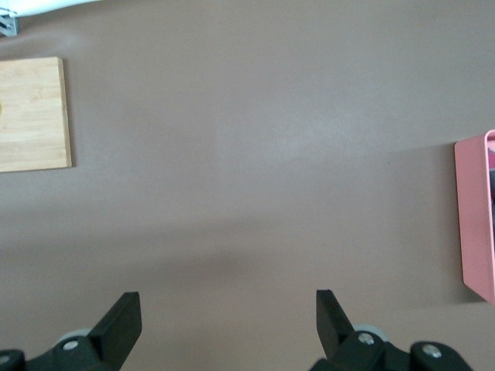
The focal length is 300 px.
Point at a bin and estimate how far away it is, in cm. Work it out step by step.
Pixel: (474, 216)
Opposite edges: (474, 137), (474, 291)
Size in the image = 291 - 137 = 154 px
True size ~ 29.5 cm
Distance = focal length * true size / size in the image = 300 * 29.5 / 154 = 57.5 cm
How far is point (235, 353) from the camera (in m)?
0.655
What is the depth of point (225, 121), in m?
0.635
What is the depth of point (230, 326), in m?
0.653
